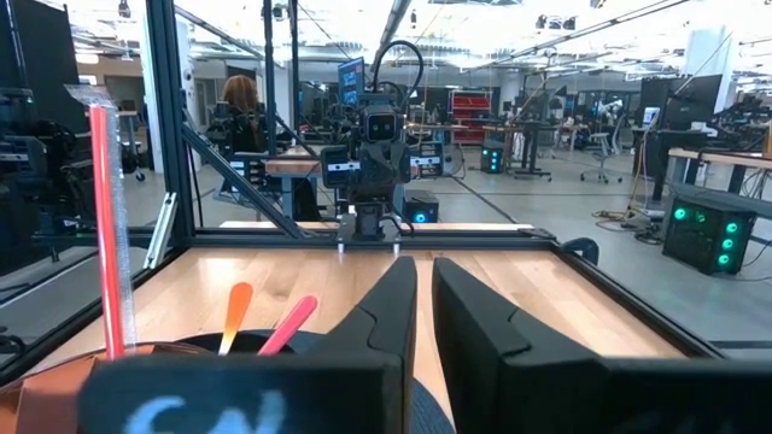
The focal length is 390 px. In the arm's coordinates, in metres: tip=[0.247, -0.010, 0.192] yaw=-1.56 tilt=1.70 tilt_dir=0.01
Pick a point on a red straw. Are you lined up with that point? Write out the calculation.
Red straw: pixel (98, 112)
Spot straight below the gripper: below the image
Error right in the image ≈ -0.122 m
Error up in the image ≈ 0.052 m
Image right, in the arm's axes = (cos(yaw), sin(yaw)) = (cos(-1.56), sin(-1.56)) = (0.011, -1.000)
Image up, in the arm's axes = (-sin(yaw), cos(yaw)) = (1.000, 0.011)
Move = error right * image right + error up * image up = -0.122 * (0.011, -1.000) + 0.052 * (1.000, 0.011) = (0.051, 0.123) m
Goal = tip + move = (0.247, -0.010) + (0.051, 0.123) = (0.298, 0.113) m
Length of the move = sqrt(0.051^2 + 0.123^2) = 0.133 m
Lined up (within 0.02 m)? 0.133 >= 0.02, so no
